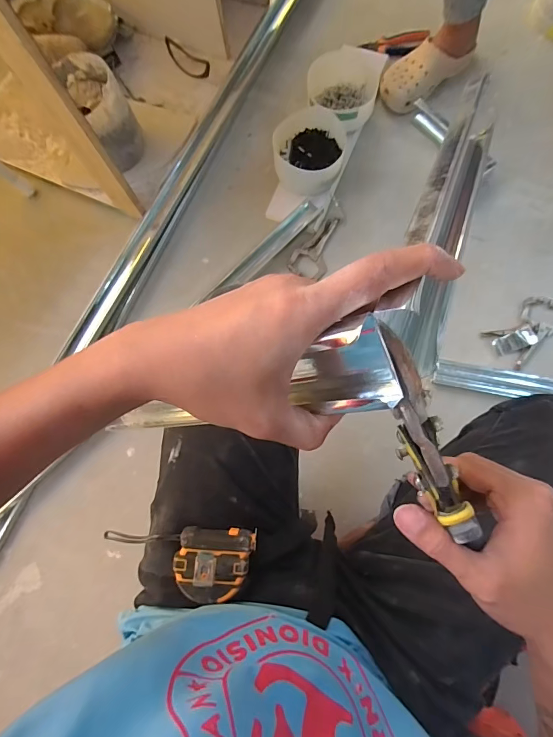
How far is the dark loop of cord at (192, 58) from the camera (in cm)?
88.8
